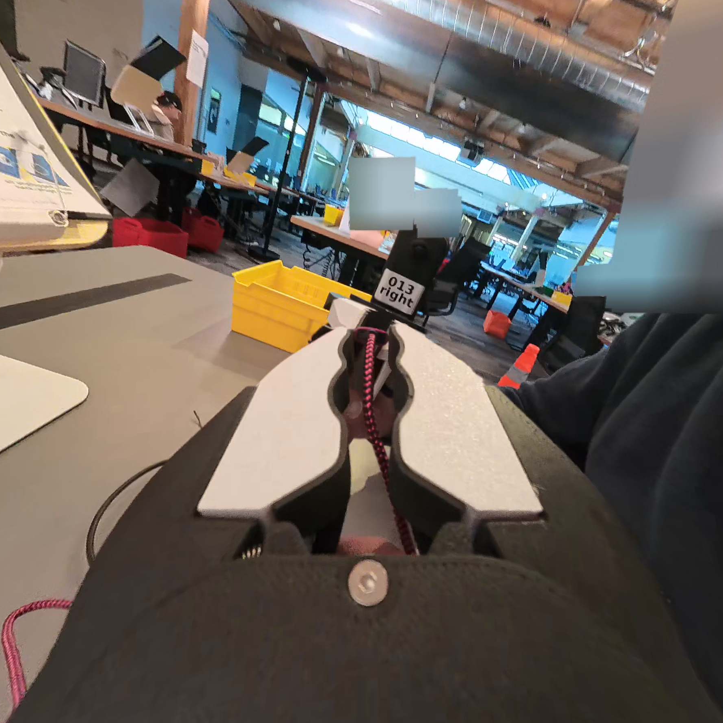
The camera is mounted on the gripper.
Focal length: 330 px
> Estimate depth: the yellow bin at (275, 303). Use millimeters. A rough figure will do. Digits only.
541
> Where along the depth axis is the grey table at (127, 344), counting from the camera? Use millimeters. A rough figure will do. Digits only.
453
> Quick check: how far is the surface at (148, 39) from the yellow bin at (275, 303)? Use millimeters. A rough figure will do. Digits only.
7244
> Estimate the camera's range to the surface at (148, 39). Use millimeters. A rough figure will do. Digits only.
5001
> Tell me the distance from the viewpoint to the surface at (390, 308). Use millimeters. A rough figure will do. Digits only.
304
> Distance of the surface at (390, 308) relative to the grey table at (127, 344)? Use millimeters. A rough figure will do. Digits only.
375
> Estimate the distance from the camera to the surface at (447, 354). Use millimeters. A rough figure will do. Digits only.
107
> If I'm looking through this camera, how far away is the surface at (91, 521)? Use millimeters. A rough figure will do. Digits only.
252
